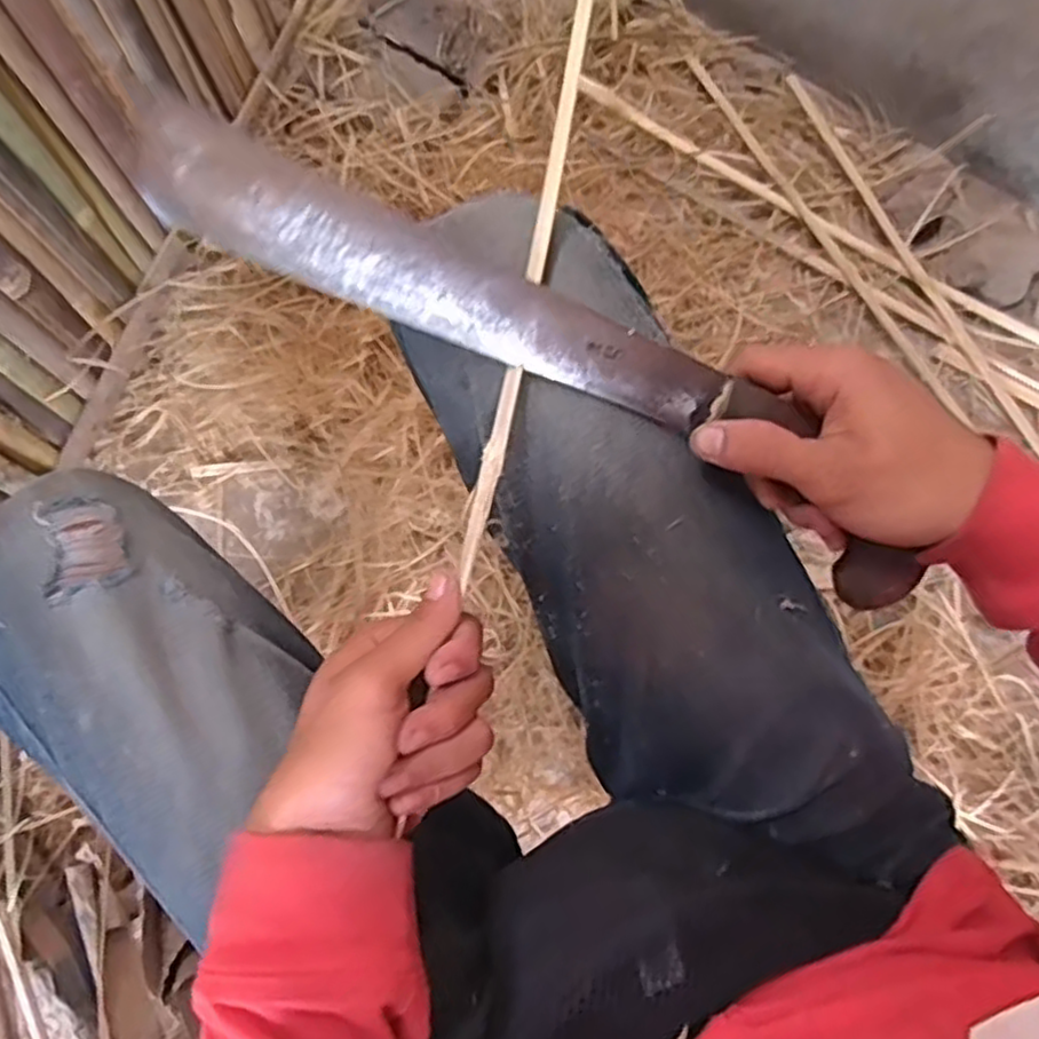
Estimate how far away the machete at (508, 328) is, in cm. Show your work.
Edge pixels: (138, 116), (915, 555)
Physical span ≈ 40.5 cm
Span in pixels = √((915 − 138)² + (555 − 116)²) = 892 px
Focal length ≈ 780 px
Distance from the camera = focal length × physical span / span in pixels = 780 × 40.5 / 892 = 35.4 cm
